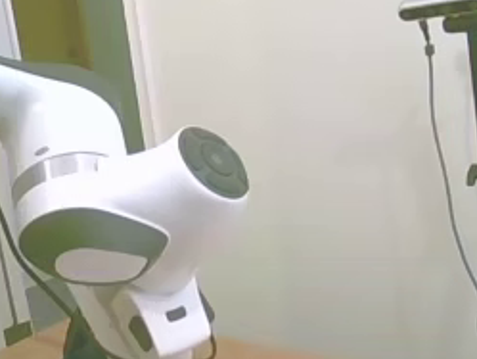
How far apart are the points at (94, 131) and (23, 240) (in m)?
0.100
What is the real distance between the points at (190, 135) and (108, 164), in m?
0.068
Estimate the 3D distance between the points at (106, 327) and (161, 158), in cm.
22.2
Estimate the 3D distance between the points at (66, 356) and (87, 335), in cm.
5.1
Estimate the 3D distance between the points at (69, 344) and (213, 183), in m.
0.315
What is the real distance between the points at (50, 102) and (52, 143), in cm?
3.9
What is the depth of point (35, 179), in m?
0.554
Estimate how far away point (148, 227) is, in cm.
56.2
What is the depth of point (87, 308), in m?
0.736
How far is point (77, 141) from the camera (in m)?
0.567
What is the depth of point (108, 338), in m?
0.719
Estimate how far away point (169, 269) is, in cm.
62.1
